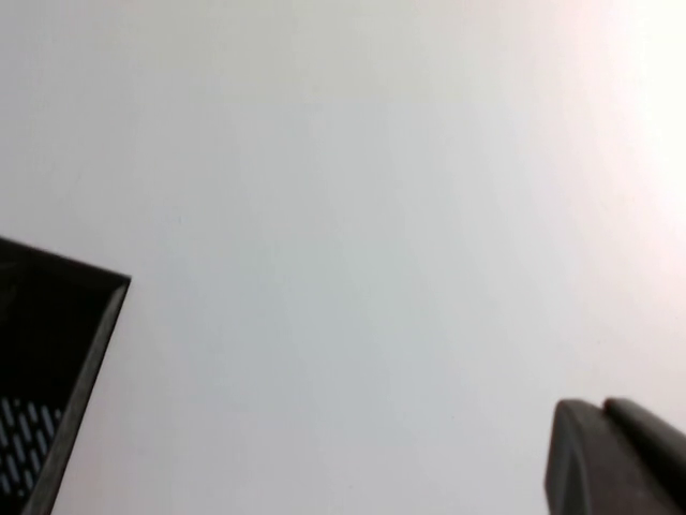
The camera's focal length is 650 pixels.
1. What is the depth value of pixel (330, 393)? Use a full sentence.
In camera coordinates, pixel (330, 393) has a depth of 38.3 cm.
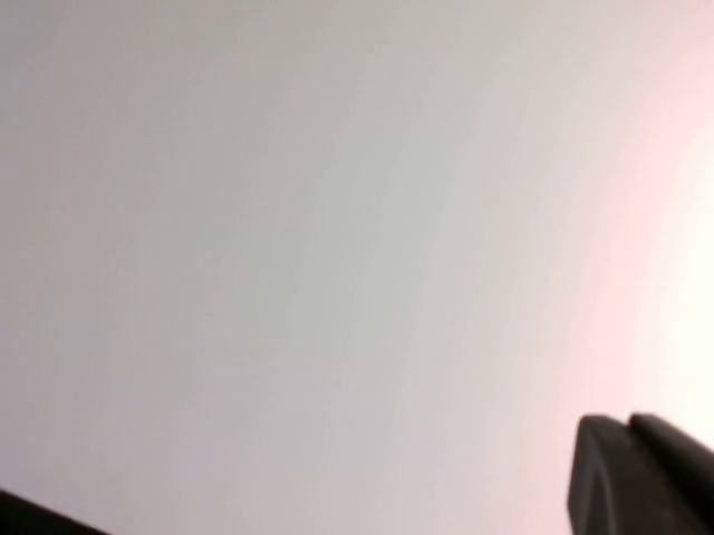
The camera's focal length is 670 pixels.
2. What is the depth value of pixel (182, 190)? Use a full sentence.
In camera coordinates, pixel (182, 190) has a depth of 51.2 cm.
